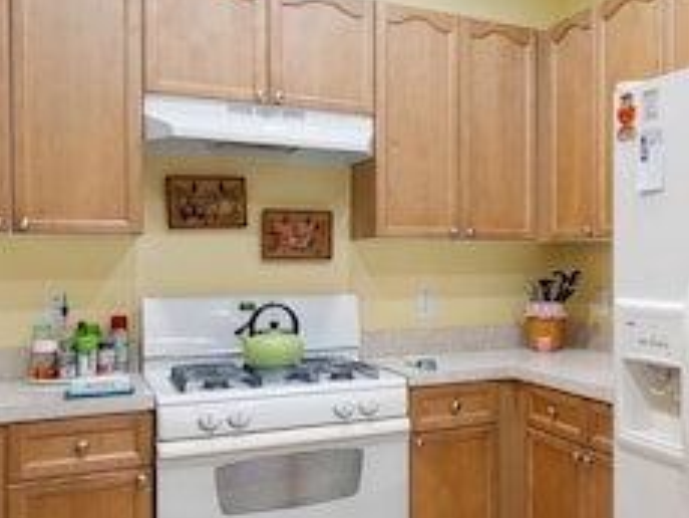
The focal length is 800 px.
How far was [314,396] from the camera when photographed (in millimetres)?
2697

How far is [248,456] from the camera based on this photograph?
263cm

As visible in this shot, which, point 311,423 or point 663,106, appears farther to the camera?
point 311,423

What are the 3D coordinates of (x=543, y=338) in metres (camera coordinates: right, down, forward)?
(0.86, 0.34, 3.33)

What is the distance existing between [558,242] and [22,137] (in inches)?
79.1

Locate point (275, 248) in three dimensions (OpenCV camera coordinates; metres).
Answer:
(-0.22, -0.04, 3.31)

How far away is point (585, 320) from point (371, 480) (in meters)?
1.24

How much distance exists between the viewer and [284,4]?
3007 millimetres

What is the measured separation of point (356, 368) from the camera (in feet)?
10.0

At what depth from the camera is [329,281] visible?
3.39 metres

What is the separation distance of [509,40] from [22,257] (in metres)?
1.96

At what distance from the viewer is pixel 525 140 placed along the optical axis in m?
3.28

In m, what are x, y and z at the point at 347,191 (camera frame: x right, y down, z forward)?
(0.05, -0.28, 3.42)

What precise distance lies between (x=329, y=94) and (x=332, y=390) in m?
1.08

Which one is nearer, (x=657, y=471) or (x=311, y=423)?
(x=657, y=471)

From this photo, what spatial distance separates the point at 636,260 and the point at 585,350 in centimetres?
153

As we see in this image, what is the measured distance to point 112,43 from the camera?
2.88 meters

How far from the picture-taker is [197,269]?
3240 millimetres

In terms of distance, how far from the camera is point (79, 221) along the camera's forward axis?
113 inches

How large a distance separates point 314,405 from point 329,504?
13.2 inches
